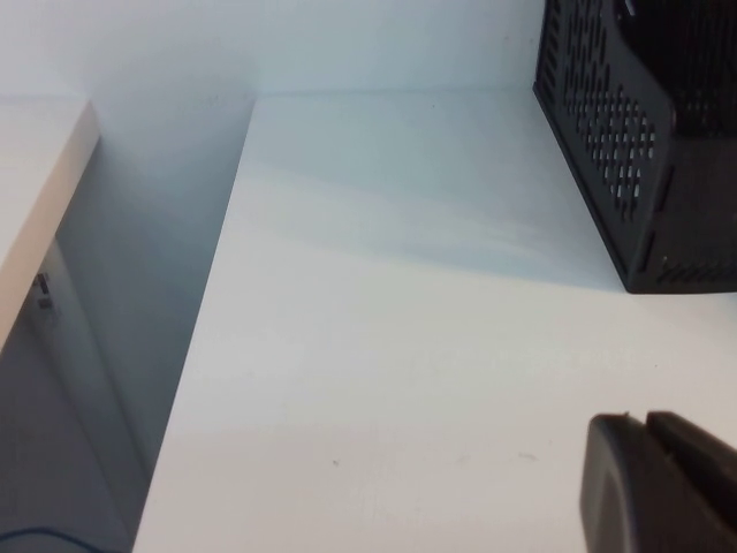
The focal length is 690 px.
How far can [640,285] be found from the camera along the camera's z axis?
386 millimetres

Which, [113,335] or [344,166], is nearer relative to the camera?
[344,166]

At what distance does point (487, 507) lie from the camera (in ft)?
0.944

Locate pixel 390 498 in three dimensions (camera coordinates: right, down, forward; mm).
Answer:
(11, 89, 293)

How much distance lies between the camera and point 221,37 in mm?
566

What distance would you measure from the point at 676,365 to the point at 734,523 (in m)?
0.283

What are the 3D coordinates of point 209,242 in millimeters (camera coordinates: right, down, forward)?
(-155, -43, 695)

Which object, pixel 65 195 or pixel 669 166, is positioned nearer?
pixel 669 166

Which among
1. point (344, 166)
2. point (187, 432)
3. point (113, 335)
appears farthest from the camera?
point (113, 335)

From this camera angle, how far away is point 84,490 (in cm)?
70.6

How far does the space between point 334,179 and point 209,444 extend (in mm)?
237

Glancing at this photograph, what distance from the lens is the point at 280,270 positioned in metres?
0.418

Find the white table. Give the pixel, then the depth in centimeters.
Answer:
(380, 380), 34.4 centimeters

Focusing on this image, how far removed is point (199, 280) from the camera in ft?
2.382

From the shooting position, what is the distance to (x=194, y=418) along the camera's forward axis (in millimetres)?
332

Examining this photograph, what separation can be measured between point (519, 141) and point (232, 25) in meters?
0.247

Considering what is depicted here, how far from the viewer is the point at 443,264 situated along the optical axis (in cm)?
41.6

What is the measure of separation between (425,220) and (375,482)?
0.661ft
